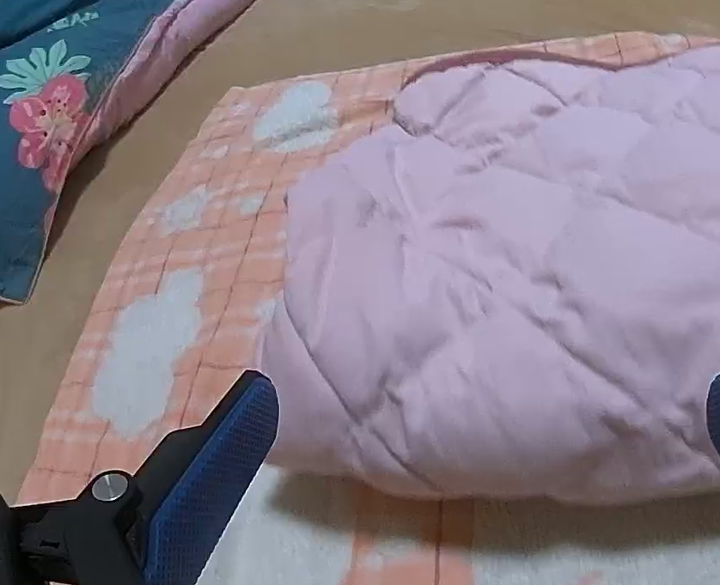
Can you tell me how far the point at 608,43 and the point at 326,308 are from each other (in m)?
0.470

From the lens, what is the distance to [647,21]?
522 mm

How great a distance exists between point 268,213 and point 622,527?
1.123ft

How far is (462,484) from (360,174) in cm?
15.7

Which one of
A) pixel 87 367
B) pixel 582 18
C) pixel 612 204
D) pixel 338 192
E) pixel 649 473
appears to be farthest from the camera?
pixel 582 18

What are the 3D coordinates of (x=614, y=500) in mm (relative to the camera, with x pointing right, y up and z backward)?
(91, -82, -172)

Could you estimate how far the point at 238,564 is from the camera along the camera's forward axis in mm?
232

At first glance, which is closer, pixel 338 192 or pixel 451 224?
pixel 451 224

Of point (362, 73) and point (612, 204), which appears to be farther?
point (362, 73)

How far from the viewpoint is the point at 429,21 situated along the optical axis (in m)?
0.651

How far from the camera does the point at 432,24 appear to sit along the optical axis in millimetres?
644

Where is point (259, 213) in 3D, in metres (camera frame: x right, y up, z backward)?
(-0.084, 0.063, -0.432)

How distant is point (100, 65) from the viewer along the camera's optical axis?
570 mm

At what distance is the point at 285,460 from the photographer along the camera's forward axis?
0.218 meters

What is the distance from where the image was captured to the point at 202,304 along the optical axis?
0.377 m

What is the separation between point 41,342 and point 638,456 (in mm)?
454

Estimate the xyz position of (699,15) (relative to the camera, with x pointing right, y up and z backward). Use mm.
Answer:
(427, 360, -513)

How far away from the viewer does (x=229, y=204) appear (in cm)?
45.3

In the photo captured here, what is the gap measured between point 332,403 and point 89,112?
53.3 centimetres

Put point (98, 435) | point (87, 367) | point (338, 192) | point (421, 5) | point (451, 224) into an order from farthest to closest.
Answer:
point (421, 5)
point (87, 367)
point (98, 435)
point (338, 192)
point (451, 224)

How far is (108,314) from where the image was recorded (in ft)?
1.323

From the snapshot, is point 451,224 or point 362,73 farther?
point 362,73

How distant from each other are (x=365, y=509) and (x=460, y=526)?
4.6 centimetres
